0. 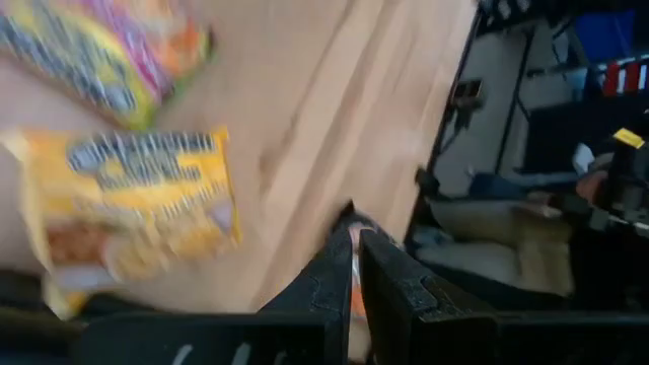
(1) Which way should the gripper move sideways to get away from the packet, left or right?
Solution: right
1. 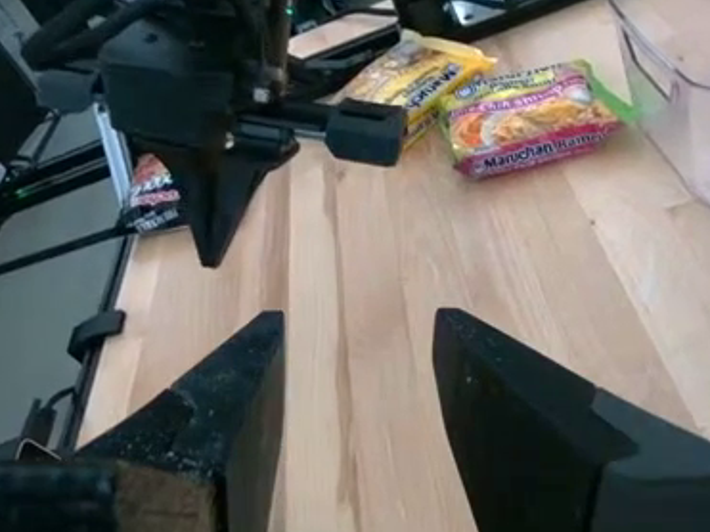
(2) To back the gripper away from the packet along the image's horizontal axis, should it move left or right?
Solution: left
